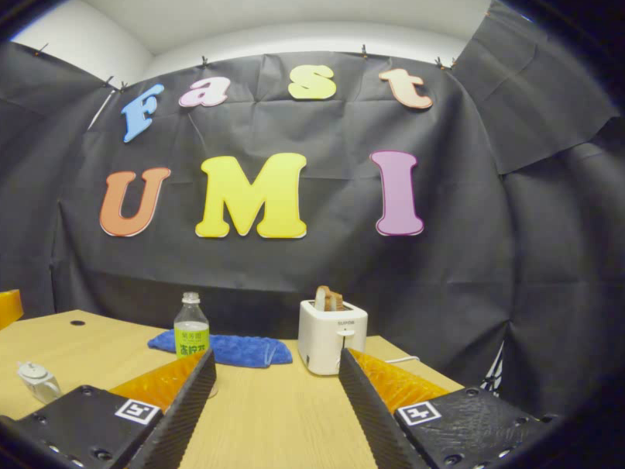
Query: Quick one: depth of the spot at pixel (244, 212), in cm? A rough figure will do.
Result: ~76 cm
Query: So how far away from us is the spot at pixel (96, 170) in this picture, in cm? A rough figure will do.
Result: ~79 cm
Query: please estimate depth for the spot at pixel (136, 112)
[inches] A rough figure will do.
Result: ~35 in
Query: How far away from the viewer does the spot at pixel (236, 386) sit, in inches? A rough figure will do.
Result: ~15 in
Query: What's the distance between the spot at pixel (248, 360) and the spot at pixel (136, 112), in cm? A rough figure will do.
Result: ~136 cm
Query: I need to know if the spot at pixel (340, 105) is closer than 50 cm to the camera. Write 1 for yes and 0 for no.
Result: 0
